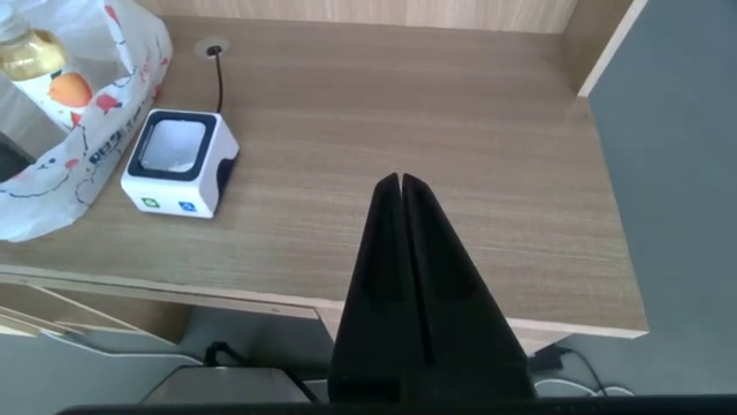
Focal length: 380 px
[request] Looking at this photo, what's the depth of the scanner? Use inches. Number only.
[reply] 15.9
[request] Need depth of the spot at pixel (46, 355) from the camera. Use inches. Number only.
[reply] 39.8
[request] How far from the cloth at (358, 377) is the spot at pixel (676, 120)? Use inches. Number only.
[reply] Not in the image
